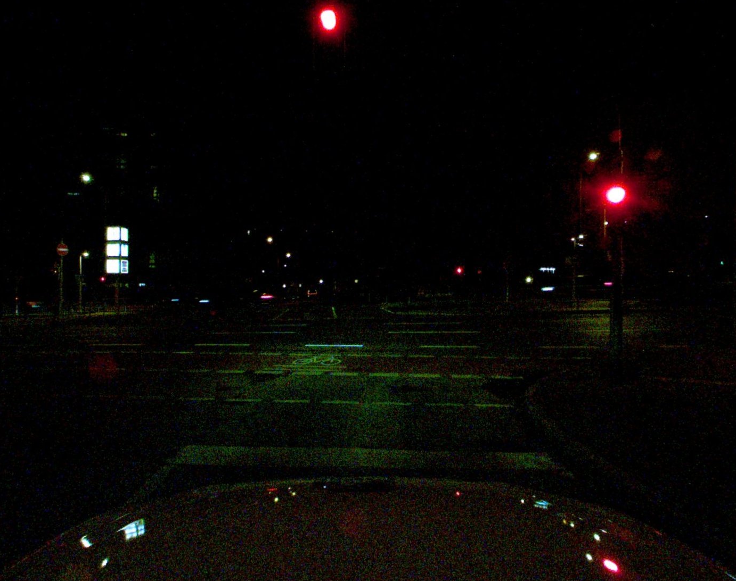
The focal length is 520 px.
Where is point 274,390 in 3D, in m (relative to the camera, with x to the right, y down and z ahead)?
(-1.41, 1.49, 7.75)

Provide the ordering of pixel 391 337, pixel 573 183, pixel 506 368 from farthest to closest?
pixel 573 183
pixel 391 337
pixel 506 368

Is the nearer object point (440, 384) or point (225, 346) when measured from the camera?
point (440, 384)

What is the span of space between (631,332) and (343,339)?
8.87m

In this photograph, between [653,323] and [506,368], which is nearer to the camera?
[506,368]

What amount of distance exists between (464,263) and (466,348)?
39.2 meters

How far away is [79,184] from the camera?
58486 mm

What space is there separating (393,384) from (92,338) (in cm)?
1226

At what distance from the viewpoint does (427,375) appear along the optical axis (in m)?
9.01

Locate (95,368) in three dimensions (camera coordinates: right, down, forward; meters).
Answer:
(-5.12, 1.46, 9.52)

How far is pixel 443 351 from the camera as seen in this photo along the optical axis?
12.4 metres

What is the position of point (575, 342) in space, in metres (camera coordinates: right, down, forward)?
(5.49, 1.38, 13.99)

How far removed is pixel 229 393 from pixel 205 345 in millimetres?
6494

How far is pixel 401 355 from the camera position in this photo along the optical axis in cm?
1169

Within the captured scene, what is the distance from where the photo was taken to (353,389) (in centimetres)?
784

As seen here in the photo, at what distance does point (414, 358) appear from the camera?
1116 cm

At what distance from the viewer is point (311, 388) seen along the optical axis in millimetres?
7850

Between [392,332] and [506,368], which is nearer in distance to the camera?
[506,368]

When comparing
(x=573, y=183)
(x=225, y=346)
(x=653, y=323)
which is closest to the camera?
(x=225, y=346)

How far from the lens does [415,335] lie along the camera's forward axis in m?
15.9

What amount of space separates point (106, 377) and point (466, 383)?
5.98m

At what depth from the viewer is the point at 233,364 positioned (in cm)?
1015

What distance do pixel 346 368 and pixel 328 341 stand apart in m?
4.57
